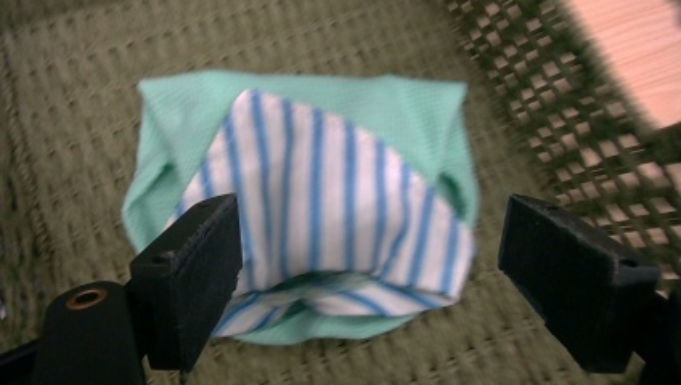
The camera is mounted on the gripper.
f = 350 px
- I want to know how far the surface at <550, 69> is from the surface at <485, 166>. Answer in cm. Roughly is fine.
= 6
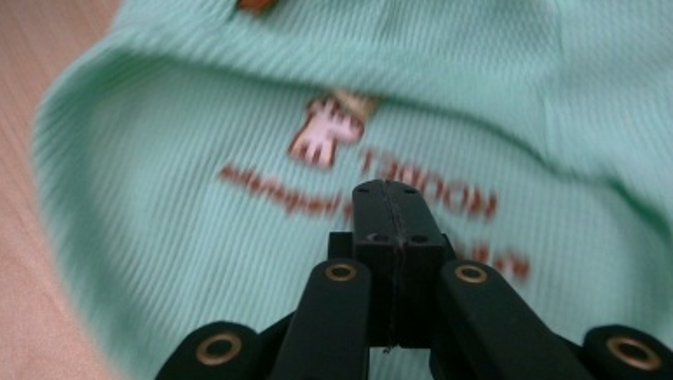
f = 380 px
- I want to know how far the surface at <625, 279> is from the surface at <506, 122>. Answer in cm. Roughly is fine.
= 5
